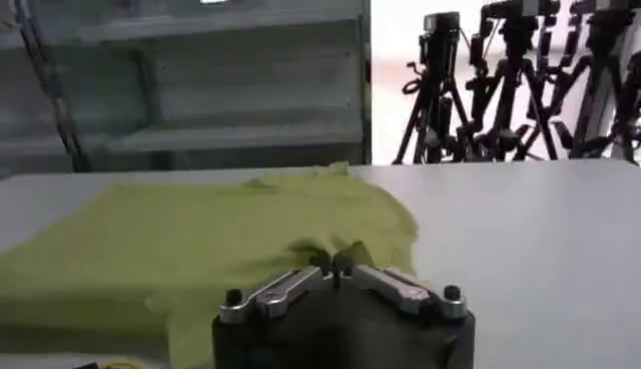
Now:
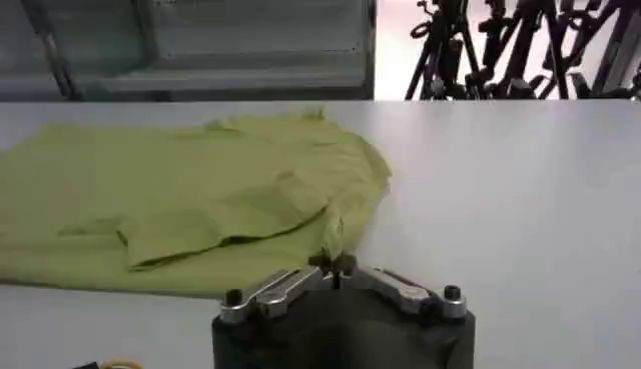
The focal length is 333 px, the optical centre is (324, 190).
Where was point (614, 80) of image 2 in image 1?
[593, 129]
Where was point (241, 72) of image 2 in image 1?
[243, 130]
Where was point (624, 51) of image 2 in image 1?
[598, 103]
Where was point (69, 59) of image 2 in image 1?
[78, 123]
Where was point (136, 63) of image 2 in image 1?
[140, 122]
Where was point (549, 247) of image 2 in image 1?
[569, 321]
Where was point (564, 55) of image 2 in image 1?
[545, 105]
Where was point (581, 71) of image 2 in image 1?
[562, 120]
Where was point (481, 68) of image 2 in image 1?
[470, 121]
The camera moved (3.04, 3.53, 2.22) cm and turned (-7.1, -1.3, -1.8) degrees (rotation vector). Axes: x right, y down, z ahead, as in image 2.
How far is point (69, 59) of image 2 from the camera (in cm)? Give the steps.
Same point in image 1: (78, 123)
Lens distortion: small
With the camera's turn undone = (78, 123) rotated by (7.1, 1.3, 1.8) degrees = (84, 72)
Shift in x = 84 - 69 = 15 px
Pixels from centre = 84 - 324 = -240 px
Depth = (focal length * move right - pixels from centre * move ahead) / shift = (333 * 3.04 - (-240) * 2.22) / 15 = (1012.32 - (-532.8)) / 15 = 1545.12 / 15 = 103.0 cm
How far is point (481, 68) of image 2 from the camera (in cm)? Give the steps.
Same point in image 1: (470, 121)
Lens distortion: small
With the camera's turn undone = (470, 121) rotated by (7.1, 1.3, 1.8) degrees = (487, 81)
Shift in y = 81 - 68 = 13 px
Pixels from centre = 81 - 190 = -109 px
Depth = (focal length * move down - pixels from centre * move ahead) / shift = (333 * 3.53 - (-109) * 2.22) / 13 = (1175.49 - (-241.98)) / 13 = 1417.47 / 13 = 109.0 cm
